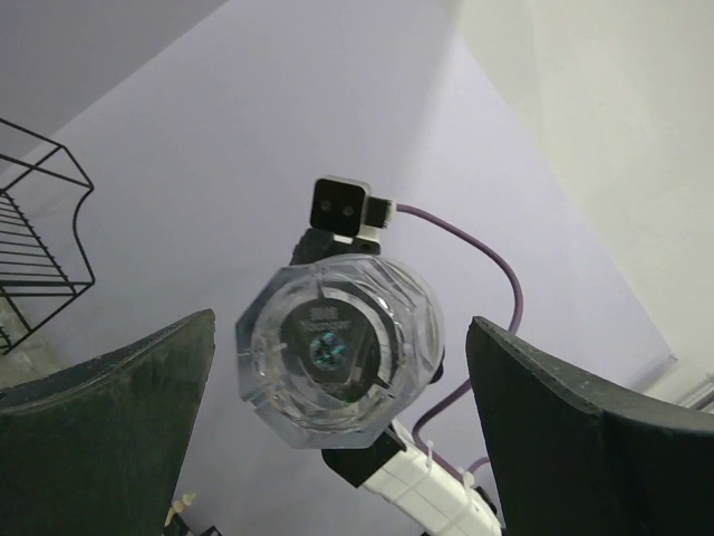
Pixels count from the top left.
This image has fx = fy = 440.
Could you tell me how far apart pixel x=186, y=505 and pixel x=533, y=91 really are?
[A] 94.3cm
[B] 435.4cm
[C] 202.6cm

[A] 94.3cm

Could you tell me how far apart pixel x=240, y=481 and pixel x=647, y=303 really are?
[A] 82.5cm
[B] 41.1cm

[A] 82.5cm

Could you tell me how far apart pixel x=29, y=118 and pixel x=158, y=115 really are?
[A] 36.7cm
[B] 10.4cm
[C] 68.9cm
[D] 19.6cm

[D] 19.6cm

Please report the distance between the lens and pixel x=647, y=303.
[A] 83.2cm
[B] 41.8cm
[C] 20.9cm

[A] 83.2cm

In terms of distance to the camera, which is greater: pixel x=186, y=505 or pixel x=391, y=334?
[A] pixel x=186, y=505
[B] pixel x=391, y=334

[A] pixel x=186, y=505

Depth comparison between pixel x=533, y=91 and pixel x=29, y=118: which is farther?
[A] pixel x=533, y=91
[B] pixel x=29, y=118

[A] pixel x=533, y=91

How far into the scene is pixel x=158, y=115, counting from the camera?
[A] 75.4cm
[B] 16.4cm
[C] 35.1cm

[A] 75.4cm

